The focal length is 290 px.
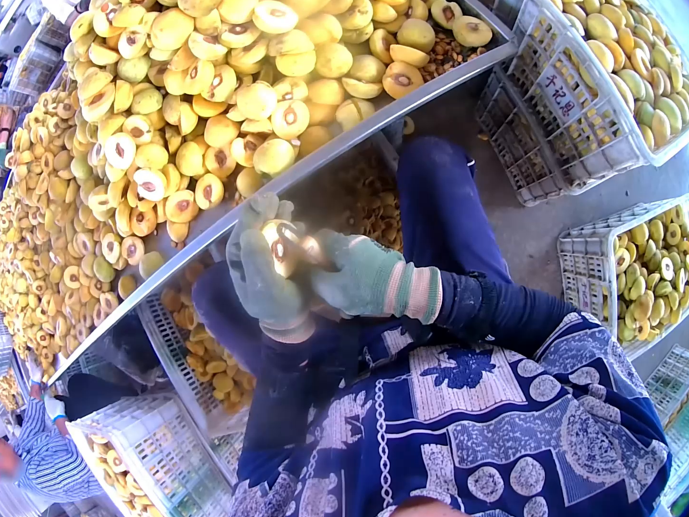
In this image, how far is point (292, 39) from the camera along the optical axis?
1.036 ft

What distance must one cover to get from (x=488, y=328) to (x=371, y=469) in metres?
0.173

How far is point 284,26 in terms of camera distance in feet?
0.972

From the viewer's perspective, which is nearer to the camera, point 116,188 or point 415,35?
point 415,35

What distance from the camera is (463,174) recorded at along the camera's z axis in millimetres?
373

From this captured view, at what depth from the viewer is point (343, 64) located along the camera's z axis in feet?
1.196

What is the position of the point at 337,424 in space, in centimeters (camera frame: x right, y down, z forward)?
(-0.3, 16.2, 25.3)

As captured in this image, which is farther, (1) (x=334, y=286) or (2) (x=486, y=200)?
(2) (x=486, y=200)

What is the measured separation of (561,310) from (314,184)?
2.009 ft

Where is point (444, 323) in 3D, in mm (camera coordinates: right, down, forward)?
(96, 63, 267)

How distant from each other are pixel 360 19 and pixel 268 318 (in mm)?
432

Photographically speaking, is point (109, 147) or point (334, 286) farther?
point (109, 147)

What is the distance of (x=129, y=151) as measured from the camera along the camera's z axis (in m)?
0.375

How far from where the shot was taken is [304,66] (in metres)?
0.354

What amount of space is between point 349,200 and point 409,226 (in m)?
0.267

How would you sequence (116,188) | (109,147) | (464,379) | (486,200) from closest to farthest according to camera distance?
(464,379)
(109,147)
(116,188)
(486,200)

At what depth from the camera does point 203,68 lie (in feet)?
1.028

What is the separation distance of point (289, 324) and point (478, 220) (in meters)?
0.283

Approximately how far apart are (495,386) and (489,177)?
2.441ft

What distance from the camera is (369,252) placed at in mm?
273

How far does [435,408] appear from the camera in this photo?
0.736ft

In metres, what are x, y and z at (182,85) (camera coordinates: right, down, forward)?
(-0.245, -0.267, 0.344)

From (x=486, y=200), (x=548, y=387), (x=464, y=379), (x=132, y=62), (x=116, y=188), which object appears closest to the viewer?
(x=548, y=387)
